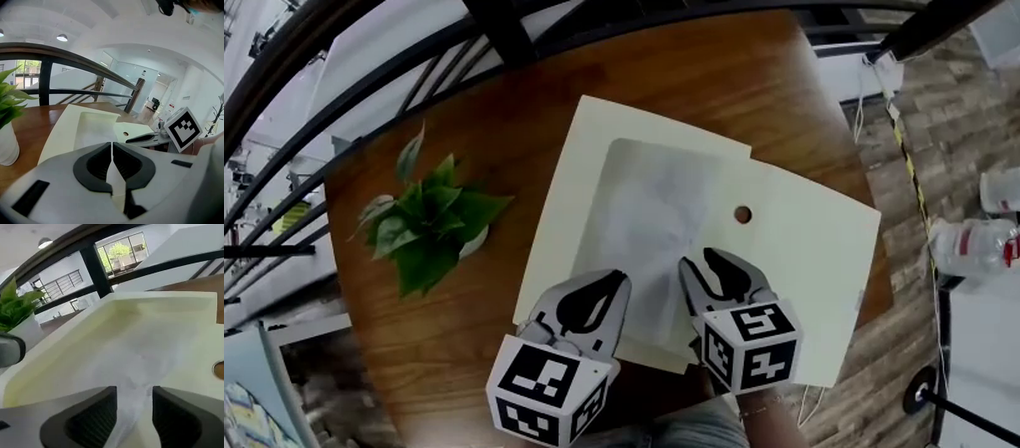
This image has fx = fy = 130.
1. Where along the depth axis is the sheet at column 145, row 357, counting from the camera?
I'd estimate 17.4 cm.
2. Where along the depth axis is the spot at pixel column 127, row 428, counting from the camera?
I'd estimate 10.9 cm.
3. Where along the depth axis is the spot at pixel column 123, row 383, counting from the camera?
I'd estimate 15.7 cm.
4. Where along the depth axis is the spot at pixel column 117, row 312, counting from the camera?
I'd estimate 25.9 cm.
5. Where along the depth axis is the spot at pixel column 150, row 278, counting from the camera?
I'd estimate 167.1 cm.
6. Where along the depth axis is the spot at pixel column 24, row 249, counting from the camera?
I'd estimate 369.0 cm.
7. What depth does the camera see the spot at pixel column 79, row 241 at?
38.5 cm, roughly.
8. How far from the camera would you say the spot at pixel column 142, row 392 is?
The camera is 13.6 cm from the spot at pixel column 142, row 392.
